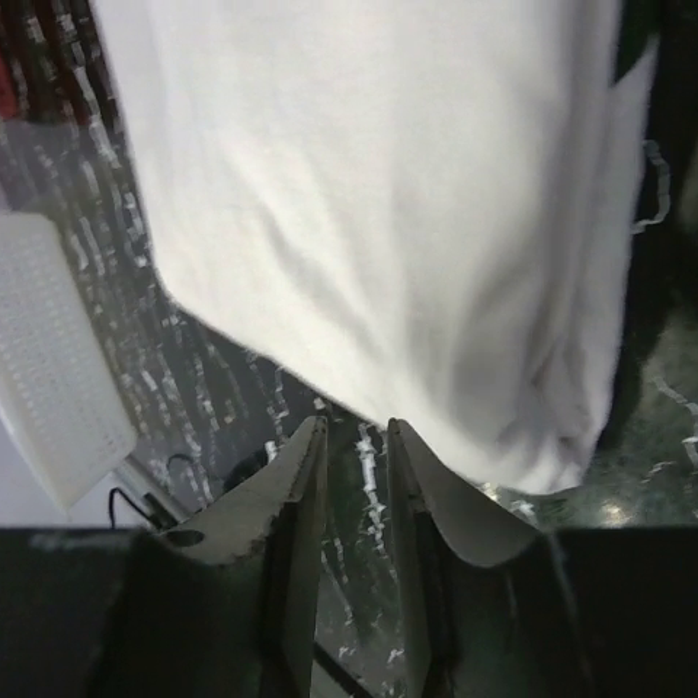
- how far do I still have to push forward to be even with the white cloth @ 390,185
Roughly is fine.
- About 2 inches
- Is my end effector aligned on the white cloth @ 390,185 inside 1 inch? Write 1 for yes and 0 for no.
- 0
